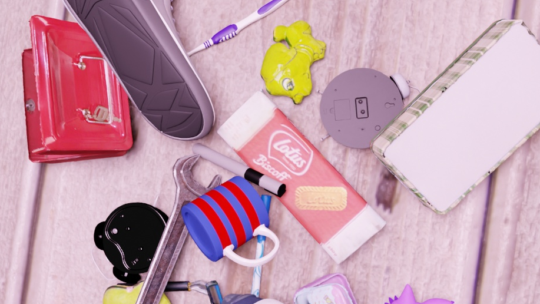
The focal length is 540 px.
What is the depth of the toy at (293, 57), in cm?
66.5
